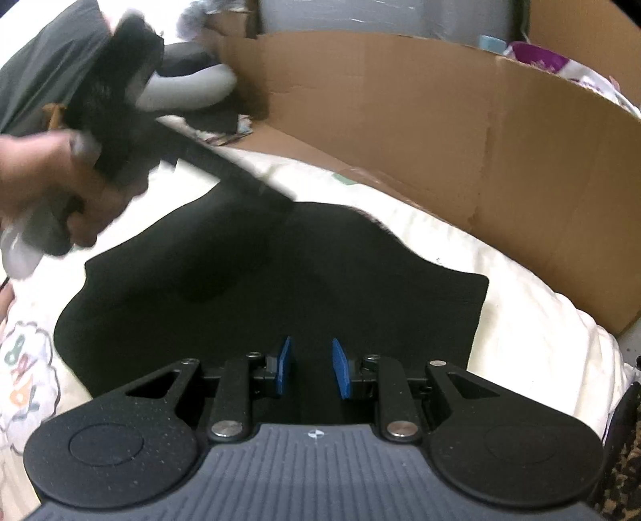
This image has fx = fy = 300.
From where the picture was taken, the spot at pixel (486, 127) is about 23 centimetres away.
The spot at pixel (75, 253) has a depth from the camera of 30 centimetres.
The straight-line distance between the spot at pixel (401, 147) and the spot at pixel (464, 348) is 28 centimetres.
When the spot at pixel (568, 268) and the spot at pixel (283, 492) are compared by camera distance, the farther is the spot at pixel (568, 268).
